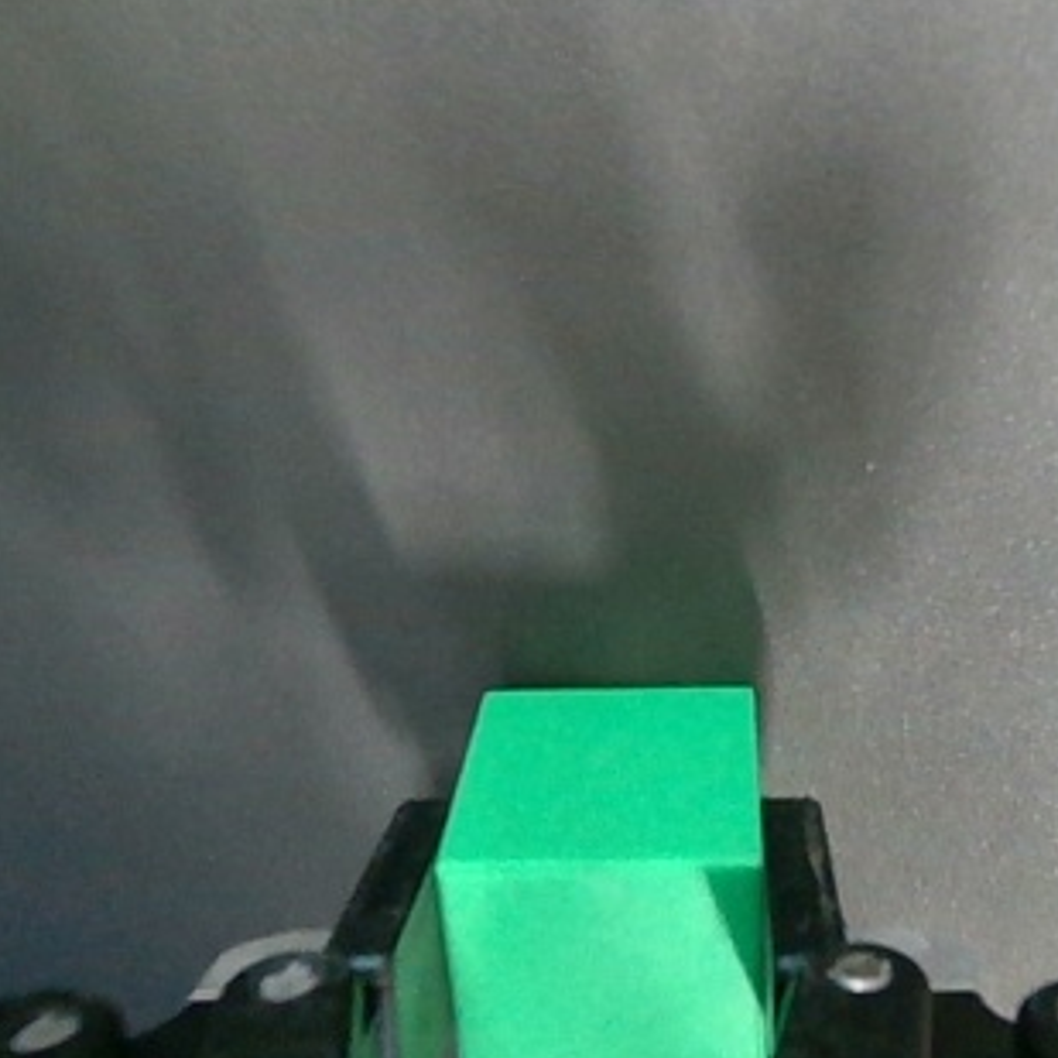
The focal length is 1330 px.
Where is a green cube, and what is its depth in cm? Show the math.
Position in the image: (604, 895)
Opposite edges: (443, 904), (765, 896)
Apparent size = √((765 − 443)² + (904 − 896)²) = 322 px
Physical size ≈ 3.4 cm
Distance = focal length × physical size ÷ apparent size = 1330 × 3.4 ÷ 322 = 14.0 cm
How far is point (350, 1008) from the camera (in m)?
0.114
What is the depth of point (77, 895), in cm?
19.6
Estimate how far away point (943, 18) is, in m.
0.138
